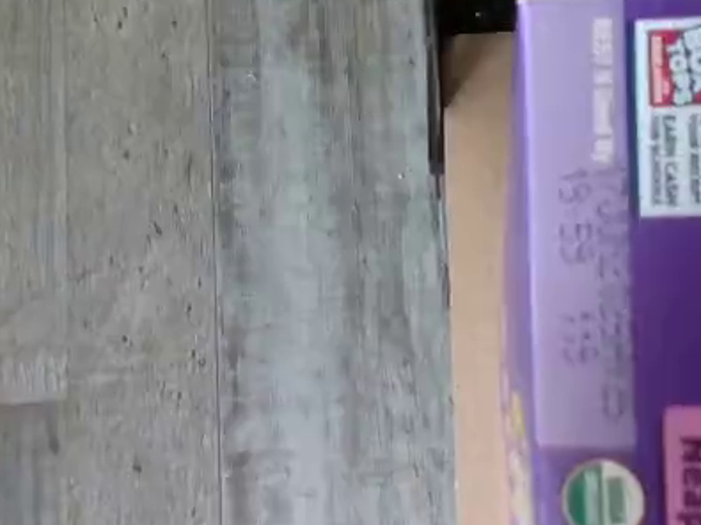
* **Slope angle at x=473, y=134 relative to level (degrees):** 6
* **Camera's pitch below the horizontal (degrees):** 82
